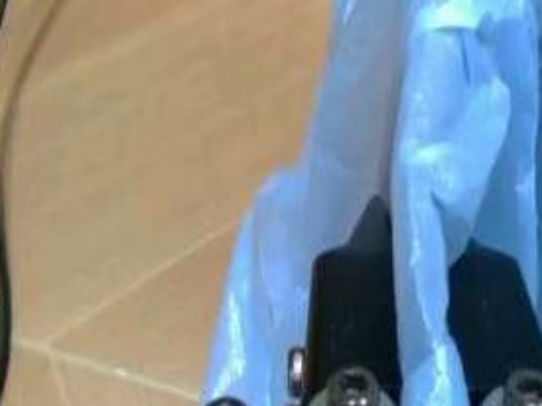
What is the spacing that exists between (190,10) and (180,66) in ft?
0.129

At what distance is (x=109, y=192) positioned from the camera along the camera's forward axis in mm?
396

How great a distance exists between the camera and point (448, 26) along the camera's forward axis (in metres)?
0.110

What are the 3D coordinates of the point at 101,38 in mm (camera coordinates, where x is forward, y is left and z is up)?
(448, 111, 82)

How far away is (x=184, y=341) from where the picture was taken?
0.354 m

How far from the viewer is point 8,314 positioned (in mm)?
361

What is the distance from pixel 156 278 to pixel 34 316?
6.6 centimetres

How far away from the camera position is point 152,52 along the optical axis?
44.2cm

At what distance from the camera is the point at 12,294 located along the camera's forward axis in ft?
1.209

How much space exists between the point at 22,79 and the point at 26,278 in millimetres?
111

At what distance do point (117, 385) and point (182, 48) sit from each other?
181 millimetres

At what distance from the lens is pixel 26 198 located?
395 mm

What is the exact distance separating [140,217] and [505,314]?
303mm

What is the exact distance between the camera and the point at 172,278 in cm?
37.0

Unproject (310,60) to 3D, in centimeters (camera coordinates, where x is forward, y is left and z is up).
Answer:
(43.8, -2.9, 7.3)

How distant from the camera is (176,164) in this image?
1.323ft

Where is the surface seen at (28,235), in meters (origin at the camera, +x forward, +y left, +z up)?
(0.384, 0.136, -0.014)
